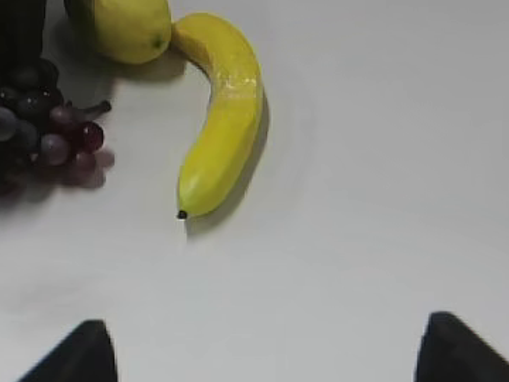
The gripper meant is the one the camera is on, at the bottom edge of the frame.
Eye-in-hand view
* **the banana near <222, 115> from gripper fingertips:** 32.7 cm
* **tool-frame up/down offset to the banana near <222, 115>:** 4.0 cm down
